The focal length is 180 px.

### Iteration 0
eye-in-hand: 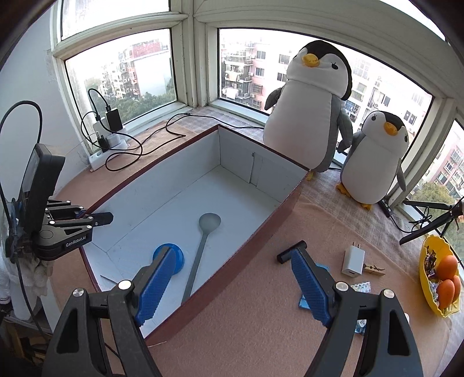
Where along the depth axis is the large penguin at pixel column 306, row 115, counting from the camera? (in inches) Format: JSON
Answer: {"answer_in": 12.0}
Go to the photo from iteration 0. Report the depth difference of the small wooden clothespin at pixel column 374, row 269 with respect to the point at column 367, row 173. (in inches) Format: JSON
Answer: {"answer_in": -2.1}
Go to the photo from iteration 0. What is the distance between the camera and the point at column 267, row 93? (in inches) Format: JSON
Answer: {"answer_in": 18.7}

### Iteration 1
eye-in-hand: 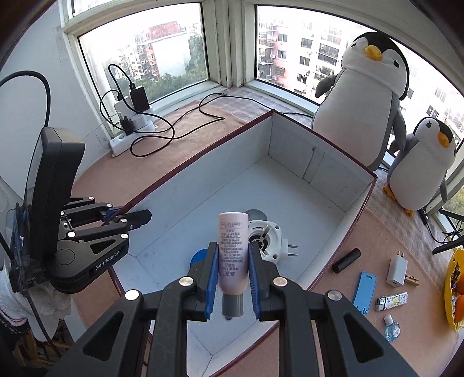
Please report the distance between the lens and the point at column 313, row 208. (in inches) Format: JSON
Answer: {"answer_in": 10.9}
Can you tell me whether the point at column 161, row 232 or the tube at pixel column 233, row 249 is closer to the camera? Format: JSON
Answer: {"answer": "tube at pixel column 233, row 249"}

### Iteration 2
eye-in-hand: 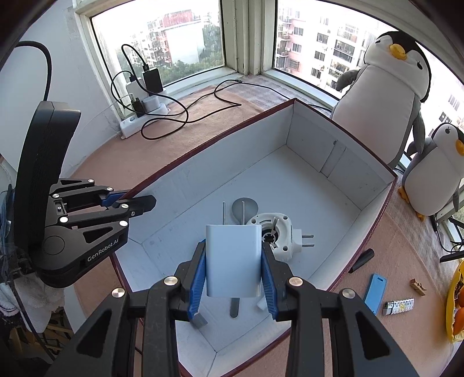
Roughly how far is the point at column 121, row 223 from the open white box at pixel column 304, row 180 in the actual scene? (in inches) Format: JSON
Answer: {"answer_in": 10.4}
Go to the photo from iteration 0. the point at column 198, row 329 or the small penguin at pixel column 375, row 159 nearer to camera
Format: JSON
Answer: {"answer": "point at column 198, row 329"}
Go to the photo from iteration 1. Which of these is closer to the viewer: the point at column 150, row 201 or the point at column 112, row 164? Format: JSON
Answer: {"answer": "point at column 150, row 201"}
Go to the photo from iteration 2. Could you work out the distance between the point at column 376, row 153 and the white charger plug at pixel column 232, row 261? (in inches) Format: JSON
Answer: {"answer_in": 13.4}
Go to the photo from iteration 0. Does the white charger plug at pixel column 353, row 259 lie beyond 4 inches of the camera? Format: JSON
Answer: {"answer": true}
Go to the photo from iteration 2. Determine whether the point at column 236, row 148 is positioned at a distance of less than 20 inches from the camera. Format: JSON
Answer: {"answer": true}
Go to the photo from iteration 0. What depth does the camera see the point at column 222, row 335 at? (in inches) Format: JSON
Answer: {"answer_in": 7.7}
